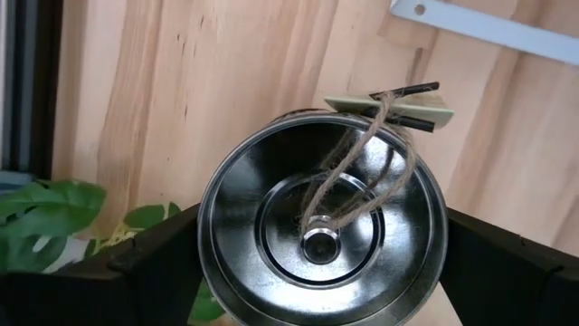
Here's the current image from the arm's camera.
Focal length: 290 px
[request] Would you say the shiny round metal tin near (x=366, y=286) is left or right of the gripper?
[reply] Right
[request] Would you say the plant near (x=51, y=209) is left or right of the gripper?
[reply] Left
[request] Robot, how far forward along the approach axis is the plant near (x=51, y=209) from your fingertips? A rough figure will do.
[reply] 3 cm
